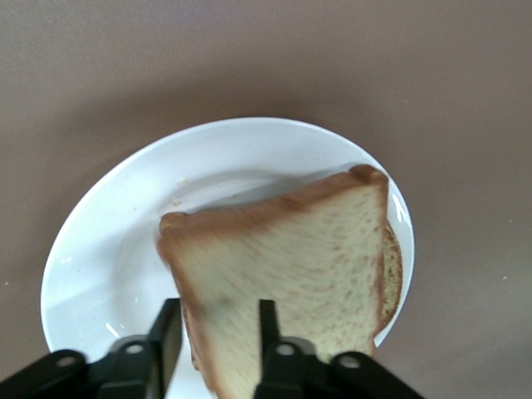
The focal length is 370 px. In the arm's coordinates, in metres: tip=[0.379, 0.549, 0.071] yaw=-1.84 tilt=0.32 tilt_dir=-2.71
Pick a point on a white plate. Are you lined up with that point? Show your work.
White plate: pixel (107, 282)
Where the gripper would land: (213, 283)
Error right in the image ≈ -0.057 m
Error up in the image ≈ -0.012 m
Image right, in the arm's axes = (cos(yaw), sin(yaw)) = (cos(-1.84), sin(-1.84)) = (-0.266, -0.964)
Image up, in the arm's axes = (-sin(yaw), cos(yaw)) = (0.964, -0.266)
Move = error right × image right + error up × image up = -0.057 × (-0.266, -0.964) + (-0.012) × (0.964, -0.266) = (0.004, 0.058) m
New position = tip + move = (0.379, 0.549) + (0.004, 0.058) = (0.383, 0.607) m
Distance to move = √(0.004² + 0.058²) = 0.058 m
Lined up (within 0.02 m)? 0.058 ≥ 0.02, so no
